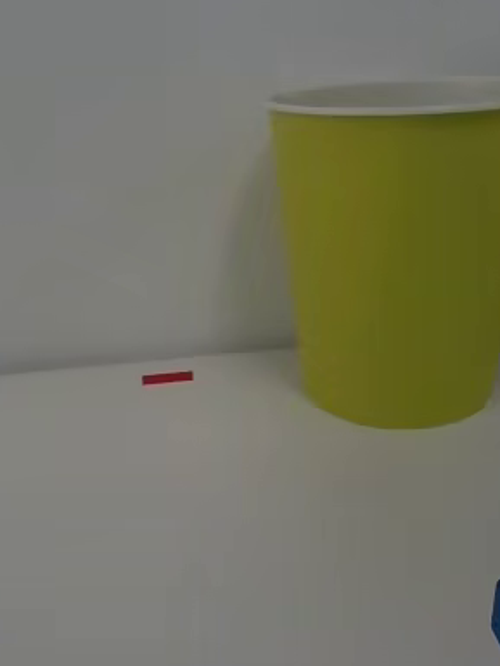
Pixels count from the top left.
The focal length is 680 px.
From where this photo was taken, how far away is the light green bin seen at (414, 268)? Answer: 44.6 cm
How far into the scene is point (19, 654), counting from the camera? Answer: 31.8 cm
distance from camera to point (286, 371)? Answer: 61.6 cm
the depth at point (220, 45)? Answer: 56.1 cm
